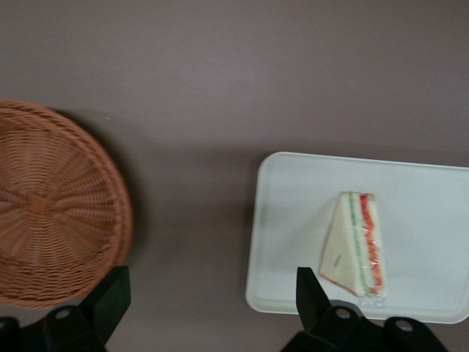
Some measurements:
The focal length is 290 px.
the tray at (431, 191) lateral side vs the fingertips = right
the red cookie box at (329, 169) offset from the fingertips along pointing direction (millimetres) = not in the image
